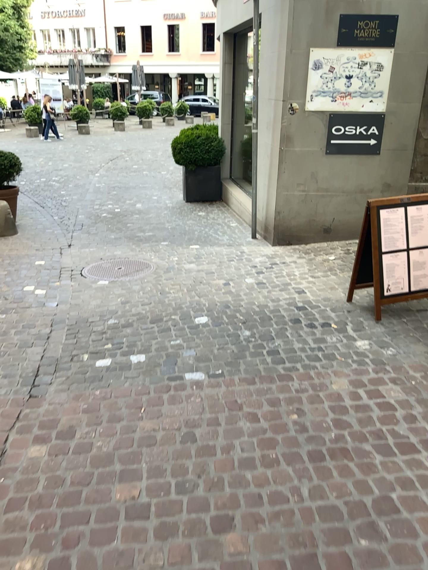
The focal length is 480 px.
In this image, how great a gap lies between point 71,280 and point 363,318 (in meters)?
2.57

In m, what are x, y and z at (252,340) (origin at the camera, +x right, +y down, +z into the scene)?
(0.26, 0.41, 3.17)

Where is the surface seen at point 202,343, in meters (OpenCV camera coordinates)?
(-0.07, 0.43, 3.16)

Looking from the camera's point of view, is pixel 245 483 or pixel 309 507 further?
pixel 245 483

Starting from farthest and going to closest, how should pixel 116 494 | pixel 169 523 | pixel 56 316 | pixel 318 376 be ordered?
pixel 56 316 > pixel 318 376 > pixel 116 494 > pixel 169 523

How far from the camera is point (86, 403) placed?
8.33ft

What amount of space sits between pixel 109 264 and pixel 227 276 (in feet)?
4.08

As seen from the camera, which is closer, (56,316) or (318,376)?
(318,376)

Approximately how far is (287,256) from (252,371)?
2283 mm

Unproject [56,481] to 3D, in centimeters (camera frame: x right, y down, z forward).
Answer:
(-66, 85, 201)

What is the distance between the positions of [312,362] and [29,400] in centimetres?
162

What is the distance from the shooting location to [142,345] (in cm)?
316

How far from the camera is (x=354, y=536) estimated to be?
1693 mm

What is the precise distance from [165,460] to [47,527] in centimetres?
54

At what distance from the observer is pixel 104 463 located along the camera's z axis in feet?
6.88

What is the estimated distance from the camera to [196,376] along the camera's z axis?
2.77 metres

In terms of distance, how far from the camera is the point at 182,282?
424 cm

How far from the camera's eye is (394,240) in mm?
3398

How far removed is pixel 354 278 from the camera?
362 centimetres

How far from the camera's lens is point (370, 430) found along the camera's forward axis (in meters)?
2.24

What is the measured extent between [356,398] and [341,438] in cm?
34

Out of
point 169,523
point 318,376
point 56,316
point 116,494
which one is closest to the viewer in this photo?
point 169,523

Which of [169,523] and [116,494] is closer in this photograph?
[169,523]
